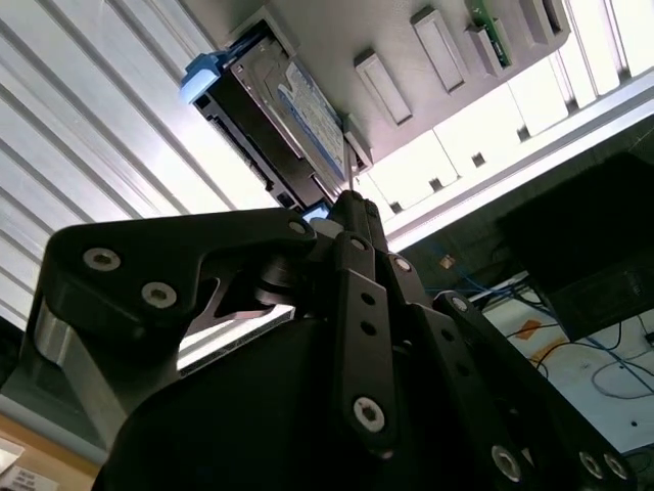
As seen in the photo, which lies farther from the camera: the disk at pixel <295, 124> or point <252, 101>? disk at pixel <295, 124>
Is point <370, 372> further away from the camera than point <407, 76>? No.
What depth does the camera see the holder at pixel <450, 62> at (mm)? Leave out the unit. 281
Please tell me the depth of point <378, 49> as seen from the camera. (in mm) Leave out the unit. 283
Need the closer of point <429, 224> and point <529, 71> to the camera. point <529, 71>
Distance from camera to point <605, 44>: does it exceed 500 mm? No.
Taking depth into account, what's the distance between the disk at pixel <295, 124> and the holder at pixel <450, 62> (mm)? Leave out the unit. 153
